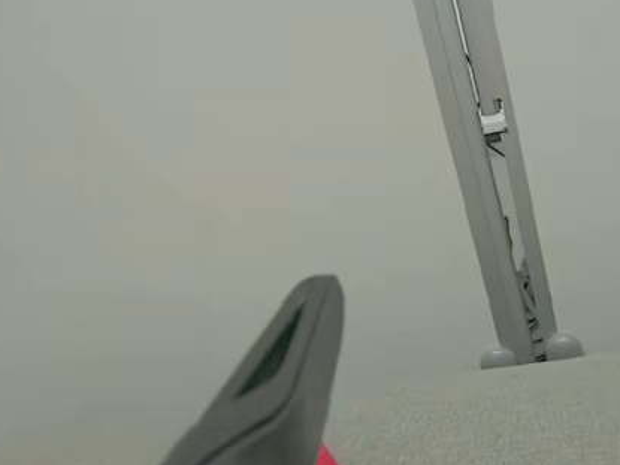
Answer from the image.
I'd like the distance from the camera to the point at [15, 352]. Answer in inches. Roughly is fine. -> about 36 inches
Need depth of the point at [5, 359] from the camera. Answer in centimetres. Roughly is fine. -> about 93 centimetres
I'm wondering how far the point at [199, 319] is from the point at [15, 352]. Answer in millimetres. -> about 226 millimetres
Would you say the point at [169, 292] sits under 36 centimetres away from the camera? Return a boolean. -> false
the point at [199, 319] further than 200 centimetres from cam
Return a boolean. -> false
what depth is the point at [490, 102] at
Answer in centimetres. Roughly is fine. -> about 70 centimetres
